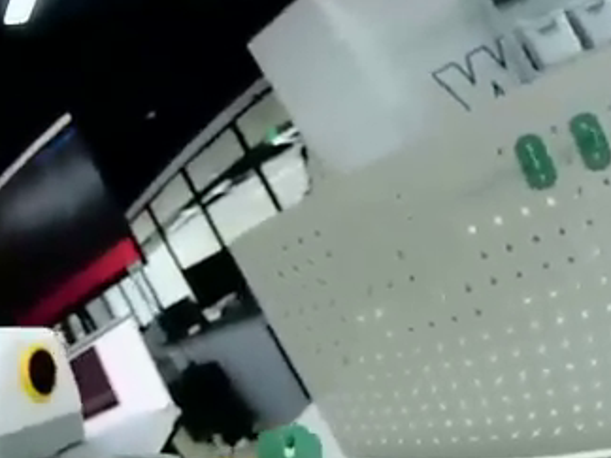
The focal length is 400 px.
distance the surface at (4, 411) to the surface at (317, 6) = 298 cm
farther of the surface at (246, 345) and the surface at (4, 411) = the surface at (246, 345)
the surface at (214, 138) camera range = 434 cm
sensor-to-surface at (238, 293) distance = 307 cm
